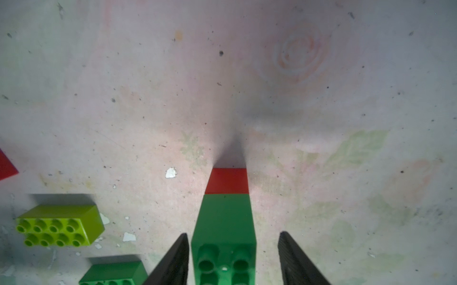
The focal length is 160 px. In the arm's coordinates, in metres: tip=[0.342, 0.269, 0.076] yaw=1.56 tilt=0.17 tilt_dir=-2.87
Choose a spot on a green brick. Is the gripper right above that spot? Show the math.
Green brick: at (223, 221)
Spot straight below the gripper: (231, 238)
Gap right in the image: about -0.004 m
Gap up in the image: about 0.014 m
Image right, in the arm's axes = (cos(yaw), sin(yaw)) = (cos(1.56), sin(1.56)) = (0.011, 1.000)
Image up, in the arm's axes = (-sin(yaw), cos(yaw)) = (-1.000, 0.011)
Move = gap right * image right + gap up * image up = -0.004 * (0.011, 1.000) + 0.014 * (-1.000, 0.011) = (-0.014, -0.004) m
Target = tip + move = (0.342, 0.269) + (-0.014, -0.004) = (0.328, 0.265) m
Length of the move = sqrt((-0.014)^2 + (-0.004)^2) = 0.015 m
Lined up (within 0.02 m)? 0.015 < 0.02, so yes
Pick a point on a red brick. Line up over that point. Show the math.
Red brick: at (227, 181)
Spot straight below the gripper: (231, 238)
Gap right in the image: about -0.005 m
Gap up in the image: about 0.015 m
Image right, in the arm's axes = (cos(yaw), sin(yaw)) = (cos(1.56), sin(1.56)) = (0.011, 1.000)
Image up, in the arm's axes = (-sin(yaw), cos(yaw)) = (-1.000, 0.011)
Move = gap right * image right + gap up * image up = -0.005 * (0.011, 1.000) + 0.015 * (-1.000, 0.011) = (-0.015, -0.005) m
Target = tip + move = (0.342, 0.269) + (-0.015, -0.005) = (0.327, 0.264) m
Length of the move = sqrt((-0.015)^2 + (-0.005)^2) = 0.016 m
Lined up to begin with (within 0.02 m)? 0.016 < 0.02, so yes
